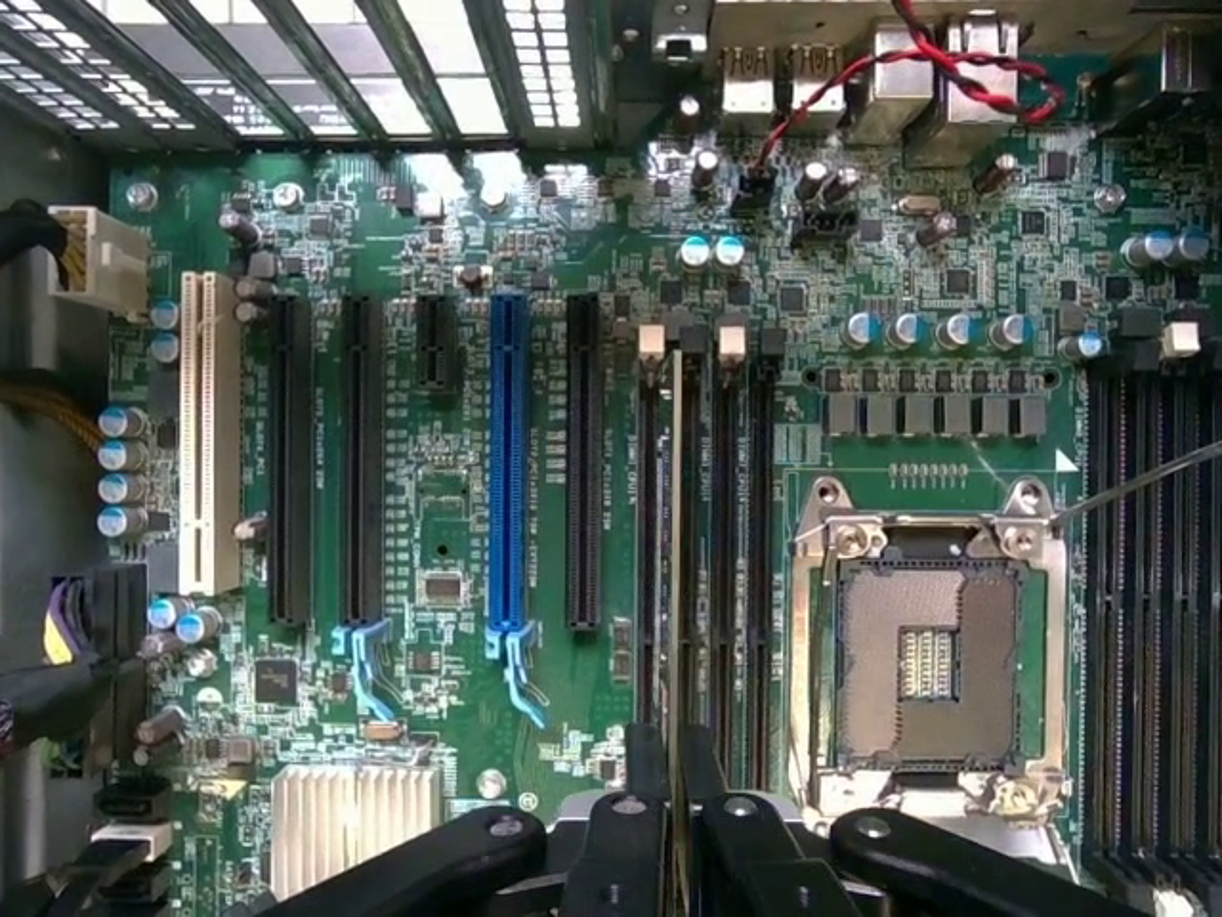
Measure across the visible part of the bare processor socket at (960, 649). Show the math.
Physical size: about 7.6 cm
Opposite edges: (793, 649), (1064, 649)
Size in pixels = 1064 - 793 = 271 px
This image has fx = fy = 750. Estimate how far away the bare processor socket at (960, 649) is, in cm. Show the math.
Depth = focal length * physical size / size in pixels = 750 * 7.6 / 271 = 21.0 cm
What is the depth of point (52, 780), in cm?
20.1
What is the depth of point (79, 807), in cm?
20.5
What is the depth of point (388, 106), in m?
0.190
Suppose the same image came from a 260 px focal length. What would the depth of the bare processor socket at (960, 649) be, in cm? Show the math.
Depth = focal length * physical size / size in pixels = 260 * 7.6 / 271 = 7.3 cm
